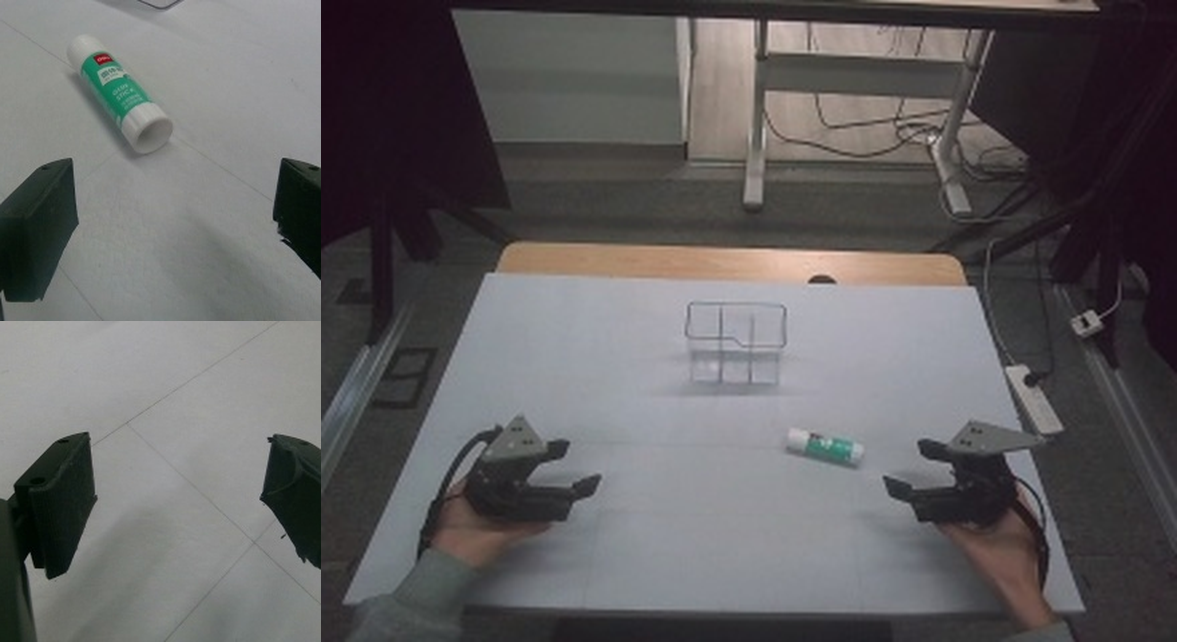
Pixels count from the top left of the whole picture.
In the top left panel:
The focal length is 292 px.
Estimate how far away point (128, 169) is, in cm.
16.4
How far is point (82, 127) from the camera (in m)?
0.184
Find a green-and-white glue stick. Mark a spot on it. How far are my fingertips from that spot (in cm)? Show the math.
Where the fingertips would meet: pixel (172, 177), depth: about 11.2 cm
Green-and-white glue stick: pixel (120, 91), depth: about 16.3 cm
Ahead = object depth - fingertip depth = 16.3 - 11.2 = 5.1 cm
Right of the fingertips: about -2.5 cm
Down from the fingertips: about -4.5 cm
Distance = sqrt(ahead^2 + right^2 + down^2) = sqrt(5.1^2 + (-2.5)^2 + (-4.5)^2) = 7.2 cm
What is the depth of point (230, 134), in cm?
17.3
